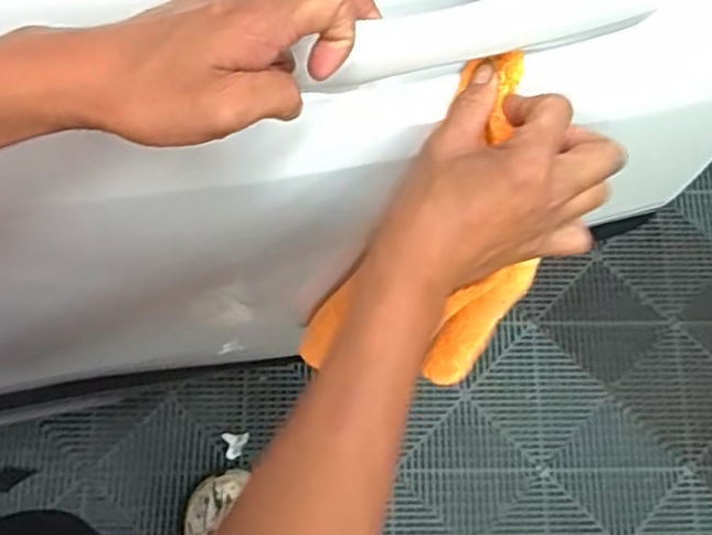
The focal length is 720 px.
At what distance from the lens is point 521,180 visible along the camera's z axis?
37.9cm

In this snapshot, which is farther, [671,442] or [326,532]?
[671,442]

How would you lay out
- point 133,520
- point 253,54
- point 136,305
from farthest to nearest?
1. point 133,520
2. point 136,305
3. point 253,54

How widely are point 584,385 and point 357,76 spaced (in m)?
1.204

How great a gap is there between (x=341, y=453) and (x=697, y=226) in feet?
4.687

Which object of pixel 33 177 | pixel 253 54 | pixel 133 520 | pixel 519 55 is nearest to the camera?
pixel 253 54

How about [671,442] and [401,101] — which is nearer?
[401,101]

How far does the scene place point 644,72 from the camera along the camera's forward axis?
0.440 m

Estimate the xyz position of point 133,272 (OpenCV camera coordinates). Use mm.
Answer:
(-186, 4, 619)

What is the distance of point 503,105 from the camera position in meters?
0.426

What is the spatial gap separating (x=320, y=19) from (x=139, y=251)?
295 mm

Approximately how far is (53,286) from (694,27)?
535 millimetres

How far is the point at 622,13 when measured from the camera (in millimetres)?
407

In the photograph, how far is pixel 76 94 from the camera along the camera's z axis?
0.328 metres

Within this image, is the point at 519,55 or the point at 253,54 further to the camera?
the point at 519,55

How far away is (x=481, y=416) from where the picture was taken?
147.2 centimetres

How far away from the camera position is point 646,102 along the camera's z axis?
453 millimetres

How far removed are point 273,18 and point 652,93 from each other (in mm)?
254

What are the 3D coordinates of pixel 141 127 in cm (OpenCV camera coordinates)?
(-9.7, -6.4, 33.7)

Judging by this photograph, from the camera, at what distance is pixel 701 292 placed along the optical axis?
151.4 cm

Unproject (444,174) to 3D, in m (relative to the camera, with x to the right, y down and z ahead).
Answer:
(0.048, -0.051, 0.392)

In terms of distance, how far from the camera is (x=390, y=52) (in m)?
0.409

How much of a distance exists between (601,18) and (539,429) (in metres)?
1.166
